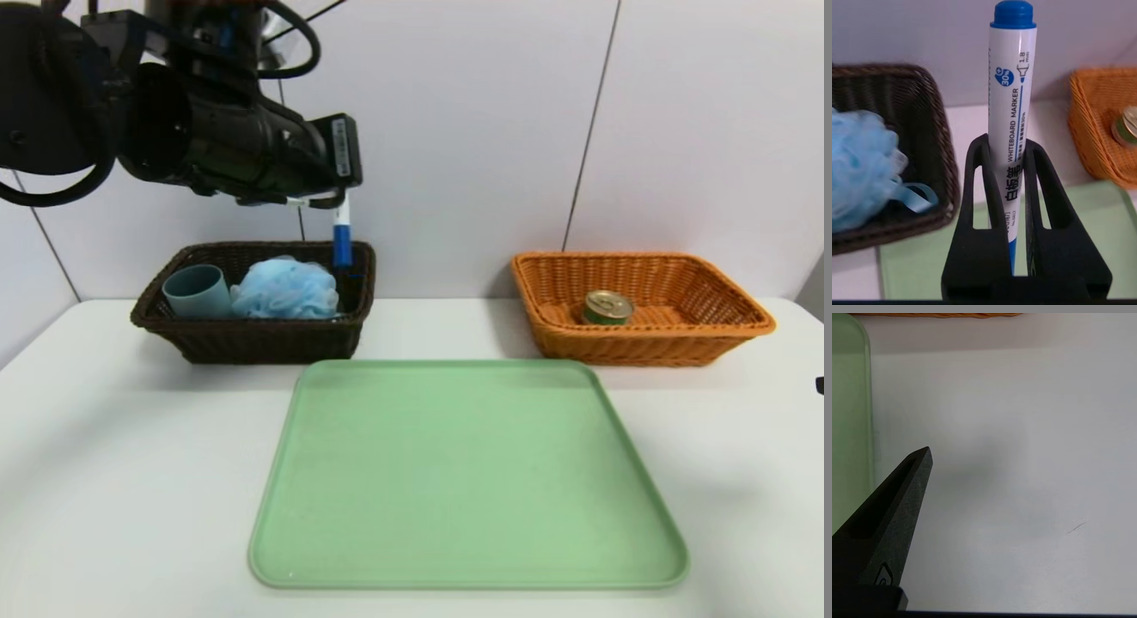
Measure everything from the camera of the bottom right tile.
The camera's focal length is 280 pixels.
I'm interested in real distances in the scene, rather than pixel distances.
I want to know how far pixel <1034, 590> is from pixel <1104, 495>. 12.3 centimetres
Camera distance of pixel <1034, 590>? 26.8 centimetres
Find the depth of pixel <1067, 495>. 28.4 centimetres
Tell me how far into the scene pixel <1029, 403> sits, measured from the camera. 30.2 centimetres
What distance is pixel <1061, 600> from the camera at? 26.6 centimetres
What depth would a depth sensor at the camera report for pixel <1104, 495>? 28.5 centimetres
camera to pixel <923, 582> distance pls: 26.8 centimetres
